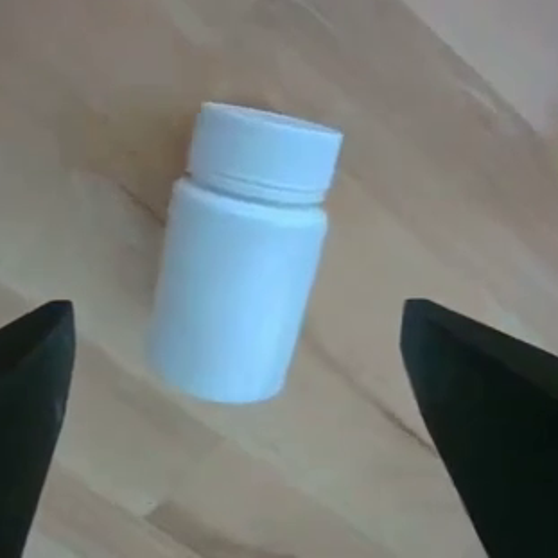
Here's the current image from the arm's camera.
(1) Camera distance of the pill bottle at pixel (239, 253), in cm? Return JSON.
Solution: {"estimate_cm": 13.6}
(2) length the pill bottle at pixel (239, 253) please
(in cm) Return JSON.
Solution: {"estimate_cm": 7.1}
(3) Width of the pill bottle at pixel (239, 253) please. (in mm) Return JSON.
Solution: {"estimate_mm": 38}
